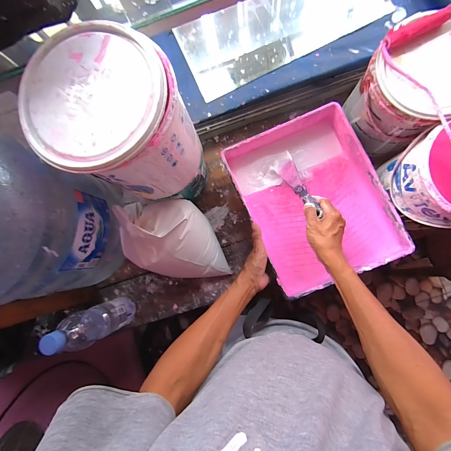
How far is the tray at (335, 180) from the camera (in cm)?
54.8
